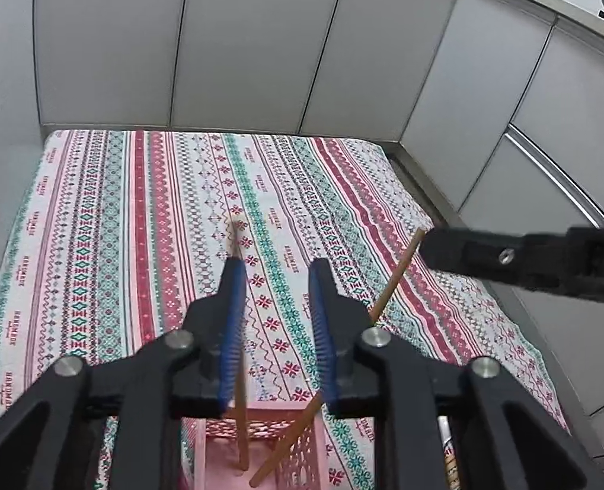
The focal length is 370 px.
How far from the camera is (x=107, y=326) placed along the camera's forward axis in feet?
0.966

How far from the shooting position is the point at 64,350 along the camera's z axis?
26.1cm

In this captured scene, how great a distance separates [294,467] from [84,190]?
0.383m

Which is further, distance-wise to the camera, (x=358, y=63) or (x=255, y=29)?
(x=358, y=63)

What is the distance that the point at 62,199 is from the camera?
37.1 cm

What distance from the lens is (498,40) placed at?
0.776 meters

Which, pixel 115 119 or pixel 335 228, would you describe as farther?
pixel 115 119

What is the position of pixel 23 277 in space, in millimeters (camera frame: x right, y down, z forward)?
(-275, 47, 288)

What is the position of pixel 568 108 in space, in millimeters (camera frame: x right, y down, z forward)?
(623, -277, 632)

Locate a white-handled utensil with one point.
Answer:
[450, 468]

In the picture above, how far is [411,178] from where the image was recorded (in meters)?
1.216

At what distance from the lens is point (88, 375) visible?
0.214 feet

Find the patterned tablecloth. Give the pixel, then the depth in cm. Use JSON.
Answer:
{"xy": [174, 232], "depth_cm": 39.8}

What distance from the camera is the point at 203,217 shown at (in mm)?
426

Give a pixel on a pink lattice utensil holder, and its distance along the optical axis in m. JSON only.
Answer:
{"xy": [224, 489], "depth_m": 0.232}

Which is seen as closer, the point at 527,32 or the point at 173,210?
the point at 173,210

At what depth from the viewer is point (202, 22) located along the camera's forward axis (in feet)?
2.464

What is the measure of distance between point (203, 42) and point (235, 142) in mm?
443

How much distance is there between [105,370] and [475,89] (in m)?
1.089

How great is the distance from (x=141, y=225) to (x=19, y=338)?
19.4 centimetres
